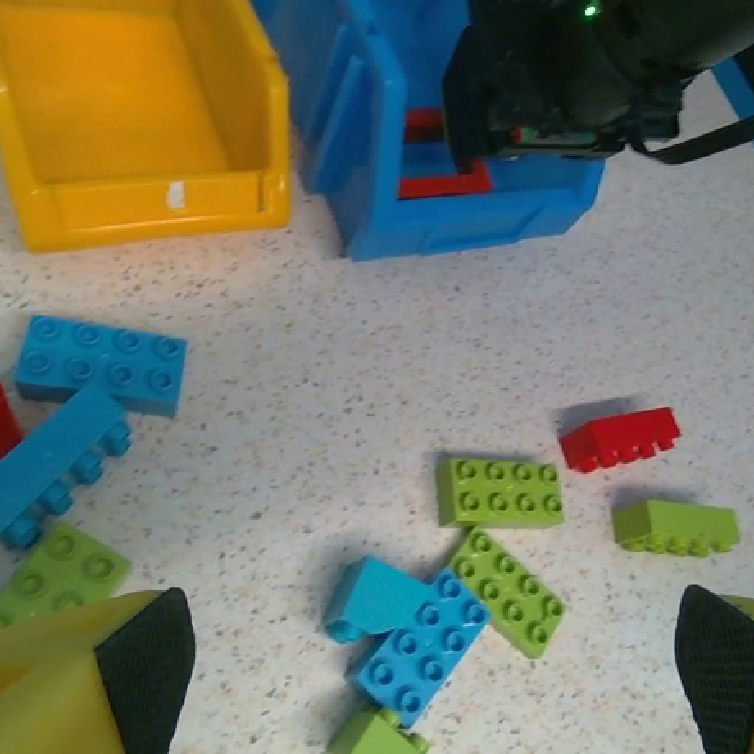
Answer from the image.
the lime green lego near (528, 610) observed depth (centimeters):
31
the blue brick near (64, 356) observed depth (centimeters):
26
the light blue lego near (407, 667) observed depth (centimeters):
27
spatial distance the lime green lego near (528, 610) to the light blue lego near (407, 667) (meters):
0.07
